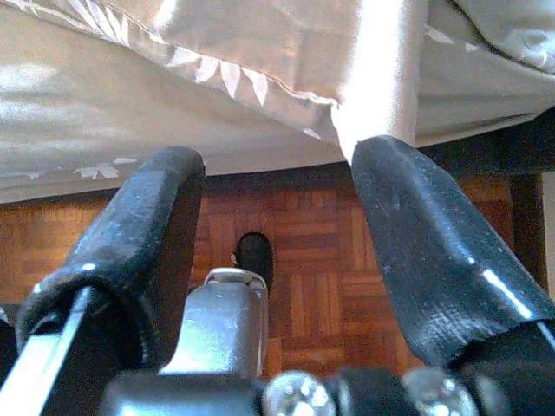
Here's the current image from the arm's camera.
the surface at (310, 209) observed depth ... 68.2 centimetres
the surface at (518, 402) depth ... 4.7 centimetres
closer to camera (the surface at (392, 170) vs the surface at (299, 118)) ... the surface at (392, 170)
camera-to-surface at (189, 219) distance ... 7.8 centimetres
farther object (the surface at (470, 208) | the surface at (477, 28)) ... the surface at (477, 28)
